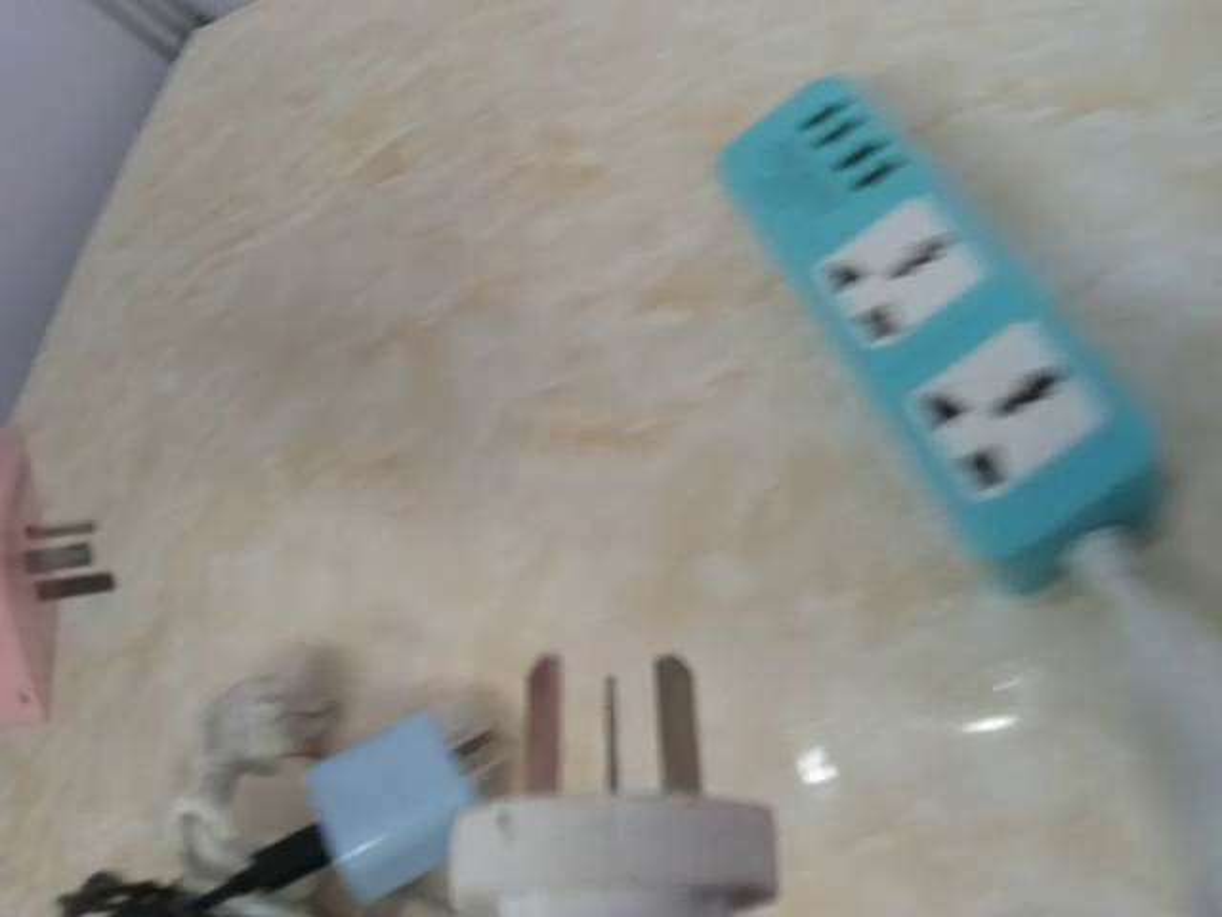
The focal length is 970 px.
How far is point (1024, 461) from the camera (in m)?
0.21
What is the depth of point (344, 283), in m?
0.43
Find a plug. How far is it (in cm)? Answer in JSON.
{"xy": [676, 851], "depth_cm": 8.1}
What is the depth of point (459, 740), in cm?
29.4
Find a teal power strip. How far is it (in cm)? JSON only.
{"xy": [1028, 440], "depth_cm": 20.8}
